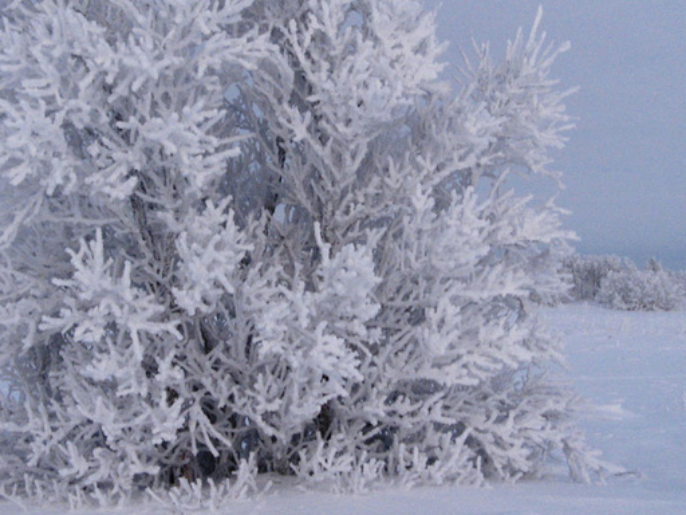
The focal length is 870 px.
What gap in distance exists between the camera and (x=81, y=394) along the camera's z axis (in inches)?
220

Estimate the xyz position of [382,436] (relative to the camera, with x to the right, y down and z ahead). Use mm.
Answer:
(308, 1390, 6823)

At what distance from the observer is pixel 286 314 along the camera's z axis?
5383 mm

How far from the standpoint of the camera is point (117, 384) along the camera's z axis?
590 cm

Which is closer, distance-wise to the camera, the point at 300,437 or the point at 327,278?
the point at 327,278

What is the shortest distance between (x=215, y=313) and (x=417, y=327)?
1438 millimetres

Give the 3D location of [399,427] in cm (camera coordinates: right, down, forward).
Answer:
(43, 127, 659)

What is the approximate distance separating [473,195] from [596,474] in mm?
2464

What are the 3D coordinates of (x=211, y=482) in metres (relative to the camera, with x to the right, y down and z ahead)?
(-0.81, 1.38, 5.41)

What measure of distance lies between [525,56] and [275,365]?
3037 millimetres

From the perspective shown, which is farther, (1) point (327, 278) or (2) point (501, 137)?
(2) point (501, 137)

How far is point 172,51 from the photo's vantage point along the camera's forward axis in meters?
5.32

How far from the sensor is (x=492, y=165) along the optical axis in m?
6.89

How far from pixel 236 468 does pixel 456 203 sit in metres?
2.60

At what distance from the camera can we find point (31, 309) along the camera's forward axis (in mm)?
5763

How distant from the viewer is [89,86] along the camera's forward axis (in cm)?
533

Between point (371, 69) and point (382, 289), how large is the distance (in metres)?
1.59

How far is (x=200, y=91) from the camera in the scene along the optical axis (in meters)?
5.88

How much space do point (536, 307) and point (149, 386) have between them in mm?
3198

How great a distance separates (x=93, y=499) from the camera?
5949mm

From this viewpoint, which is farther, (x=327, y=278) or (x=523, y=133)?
(x=523, y=133)
